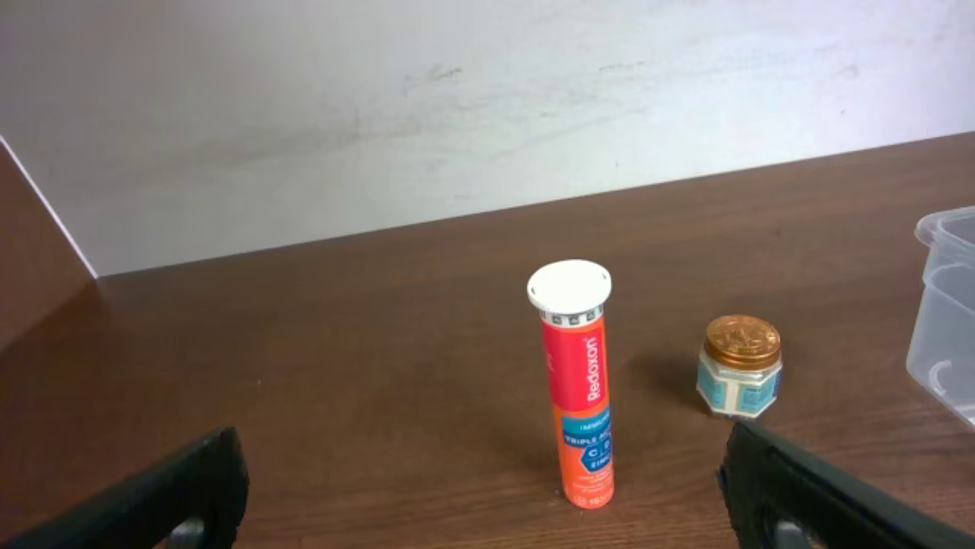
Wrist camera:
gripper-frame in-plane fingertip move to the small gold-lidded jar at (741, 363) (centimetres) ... 14 to the right; 9 down
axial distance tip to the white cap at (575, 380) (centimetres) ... 10
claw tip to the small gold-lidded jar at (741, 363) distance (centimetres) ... 23
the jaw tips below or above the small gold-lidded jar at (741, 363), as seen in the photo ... below
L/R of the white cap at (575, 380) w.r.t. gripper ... right
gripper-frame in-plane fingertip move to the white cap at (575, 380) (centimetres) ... 4 to the right; 6 down
